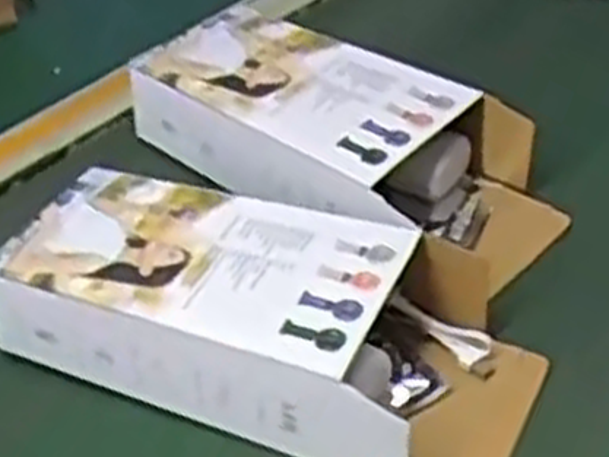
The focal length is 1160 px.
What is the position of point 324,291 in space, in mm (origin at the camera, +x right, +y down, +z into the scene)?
(9, 28, 528)

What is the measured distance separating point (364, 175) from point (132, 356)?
0.15 metres

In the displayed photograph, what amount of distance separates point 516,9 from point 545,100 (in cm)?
7.7

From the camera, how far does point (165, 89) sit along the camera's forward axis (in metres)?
0.67

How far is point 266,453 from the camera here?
1.733ft

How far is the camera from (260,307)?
1.725 feet

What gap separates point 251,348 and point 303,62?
223 millimetres

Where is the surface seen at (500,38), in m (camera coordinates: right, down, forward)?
(0.140, -0.136, 0.834)

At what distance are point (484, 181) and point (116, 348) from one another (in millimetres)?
231

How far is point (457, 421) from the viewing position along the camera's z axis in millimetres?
519

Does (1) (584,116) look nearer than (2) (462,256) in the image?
No

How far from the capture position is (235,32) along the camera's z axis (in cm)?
71.2

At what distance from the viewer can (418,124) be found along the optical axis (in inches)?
24.17

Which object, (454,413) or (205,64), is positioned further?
(205,64)

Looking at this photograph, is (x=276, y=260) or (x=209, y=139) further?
(x=209, y=139)

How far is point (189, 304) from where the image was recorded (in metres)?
0.53

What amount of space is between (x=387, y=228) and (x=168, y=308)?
0.11 metres

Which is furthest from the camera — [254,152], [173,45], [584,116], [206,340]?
[584,116]

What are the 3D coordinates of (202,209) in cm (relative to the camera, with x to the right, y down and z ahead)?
(-5.1, -1.0, 57.8)

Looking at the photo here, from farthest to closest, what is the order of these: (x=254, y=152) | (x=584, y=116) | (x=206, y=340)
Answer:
(x=584, y=116), (x=254, y=152), (x=206, y=340)

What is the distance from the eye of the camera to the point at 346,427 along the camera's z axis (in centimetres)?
49.8

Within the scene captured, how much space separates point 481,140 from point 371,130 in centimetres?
6.5

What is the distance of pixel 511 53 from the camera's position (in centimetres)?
84.1
